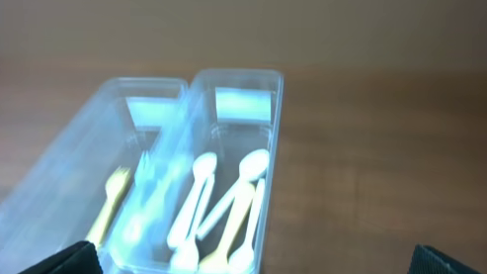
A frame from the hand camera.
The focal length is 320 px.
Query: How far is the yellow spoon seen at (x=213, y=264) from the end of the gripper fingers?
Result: The straight-line distance between the gripper tips and the yellow spoon seen at (x=213, y=264) is 11.1 inches.
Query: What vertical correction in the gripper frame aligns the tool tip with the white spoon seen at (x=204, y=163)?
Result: The TCP, moving up or down in the gripper frame to center on the white spoon seen at (x=204, y=163), needs to go 6.1 inches down.
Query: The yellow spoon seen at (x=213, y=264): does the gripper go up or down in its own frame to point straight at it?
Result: To aim directly at the yellow spoon seen at (x=213, y=264), the end effector must shift, in its own frame, down.
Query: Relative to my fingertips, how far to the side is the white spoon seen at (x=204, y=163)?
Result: Measured left/right from the fingertips, the white spoon seen at (x=204, y=163) sits 2.9 inches left.
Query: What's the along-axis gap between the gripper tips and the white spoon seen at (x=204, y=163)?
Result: The along-axis distance from the fingertips to the white spoon seen at (x=204, y=163) works out to 13.6 inches.
